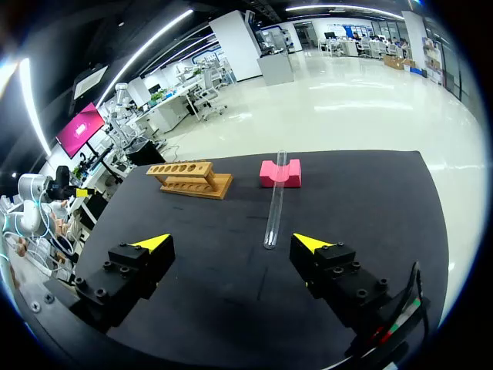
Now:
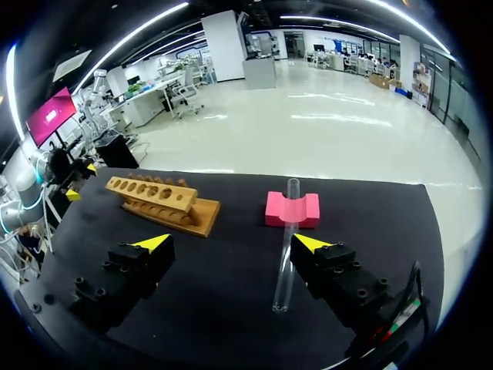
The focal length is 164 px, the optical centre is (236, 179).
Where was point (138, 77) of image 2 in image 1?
[158, 85]
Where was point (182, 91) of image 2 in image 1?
[204, 94]
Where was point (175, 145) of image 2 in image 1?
[203, 145]
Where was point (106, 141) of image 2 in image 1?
[136, 148]
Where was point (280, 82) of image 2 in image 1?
[298, 75]
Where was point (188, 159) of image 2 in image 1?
[216, 157]
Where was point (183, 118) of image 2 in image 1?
[209, 120]
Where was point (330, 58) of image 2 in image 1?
[343, 44]
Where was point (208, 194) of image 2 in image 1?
[223, 170]
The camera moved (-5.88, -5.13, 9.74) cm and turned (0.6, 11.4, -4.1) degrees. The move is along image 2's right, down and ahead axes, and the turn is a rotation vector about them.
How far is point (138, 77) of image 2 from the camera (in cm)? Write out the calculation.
Match in image 1: (158, 85)
Lens distortion: too large to triangulate
Estimated depth ~ 455.8 cm
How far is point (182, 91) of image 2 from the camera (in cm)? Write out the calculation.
Match in image 1: (204, 94)
Lens distortion: too large to triangulate
Estimated depth ~ 282.9 cm
